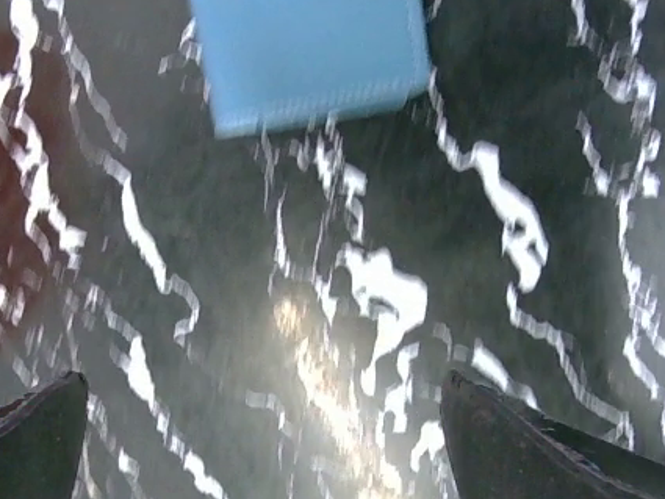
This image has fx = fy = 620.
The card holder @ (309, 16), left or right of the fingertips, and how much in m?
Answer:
right by 0.015
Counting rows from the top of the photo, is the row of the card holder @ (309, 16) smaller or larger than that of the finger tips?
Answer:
smaller
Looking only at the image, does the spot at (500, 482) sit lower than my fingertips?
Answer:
yes
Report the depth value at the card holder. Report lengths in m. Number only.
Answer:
0.204
